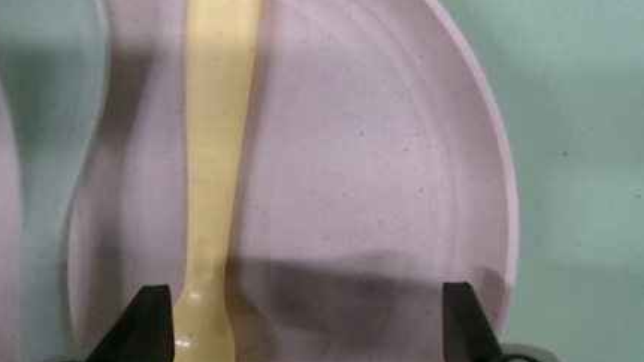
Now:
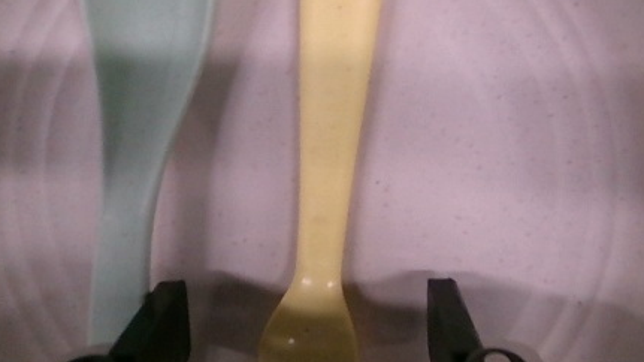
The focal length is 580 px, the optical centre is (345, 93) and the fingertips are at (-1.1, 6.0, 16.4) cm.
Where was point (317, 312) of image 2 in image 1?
[200, 318]
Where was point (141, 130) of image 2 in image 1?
[53, 165]
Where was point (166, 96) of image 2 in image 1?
[74, 134]
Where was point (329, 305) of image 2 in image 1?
[210, 313]
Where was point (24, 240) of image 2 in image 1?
out of view
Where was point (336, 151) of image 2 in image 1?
[217, 183]
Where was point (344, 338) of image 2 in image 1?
[224, 340]
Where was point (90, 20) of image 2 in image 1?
[0, 72]
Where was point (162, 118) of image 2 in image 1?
[66, 154]
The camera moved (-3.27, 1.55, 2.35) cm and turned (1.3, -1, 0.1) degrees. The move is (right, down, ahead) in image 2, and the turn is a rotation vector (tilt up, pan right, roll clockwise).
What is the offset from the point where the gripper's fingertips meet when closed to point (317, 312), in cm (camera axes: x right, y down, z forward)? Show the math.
Same point in image 1: (200, 318)
Lens distortion: small
Without the rotation = (200, 318) rotated by (-1.3, 1, -0.1) degrees = (210, 333)
Disparity in x = 210 - 317 = -107 px
Pixels from centre = 210 - 345 = -135 px
Depth = (focal length × move right - pixels from centre × move ahead) / disparity = (580 × (-3.27) - (-135) × 2.35) / (-107) = (-1896.6 - (-317.25)) / (-107) = -1579.35 / (-107) = 14.8 cm
Right of the camera = (x - centre x) × depth / focal length = (317 - 345) × 14.8 / 580 = -0.7 cm
Down from the camera = (y - centre y) × depth / focal length = (312 - 93) × 14.8 / 580 = 5.6 cm
From the fingertips = (right, down, depth) - fingertips = (-0.7, 5.6, 14.8) - (-1.1, 6.0, 16.4) = (0.4, -0.4, -1.6) cm
Between the fingers? yes
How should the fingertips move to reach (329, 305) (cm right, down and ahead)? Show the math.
Same point in image 1: (210, 313)
Lens distortion: small
Without the rotation = (210, 313) rotated by (-1.3, 1, -0.1) degrees = (220, 328)
Disparity in x = 220 - 329 = -109 px
Pixels from centre = 220 - 345 = -125 px
Depth = (focal length × move right - pixels from centre × move ahead) / disparity = (580 × (-3.27) - (-125) × 2.35) / (-109) = (-1896.6 - (-293.75)) / (-109) = -1602.85 / (-109) = 14.7 cm
Right of the camera = (x - centre x) × depth / focal length = (329 - 345) × 14.7 / 580 = -0.4 cm
Down from the camera = (y - centre y) × depth / focal length = (305 - 93) × 14.7 / 580 = 5.4 cm
From the fingertips = (right, down, depth) - fingertips = (-0.4, 5.4, 14.7) - (-1.1, 6.0, 16.4) = (0.7, -0.6, -1.7) cm
Between the fingers? yes
